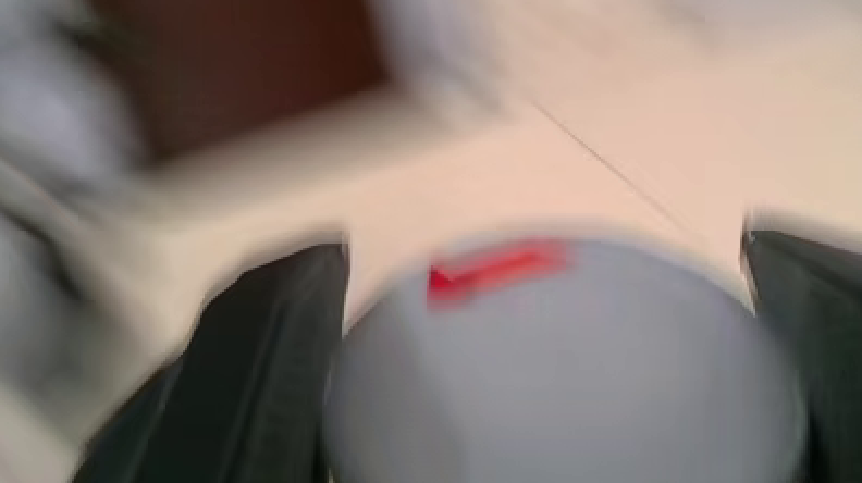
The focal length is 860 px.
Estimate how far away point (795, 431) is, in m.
0.077
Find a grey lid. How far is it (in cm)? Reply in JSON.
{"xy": [567, 425], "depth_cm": 7.8}
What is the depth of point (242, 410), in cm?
6.4
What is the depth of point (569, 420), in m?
0.078
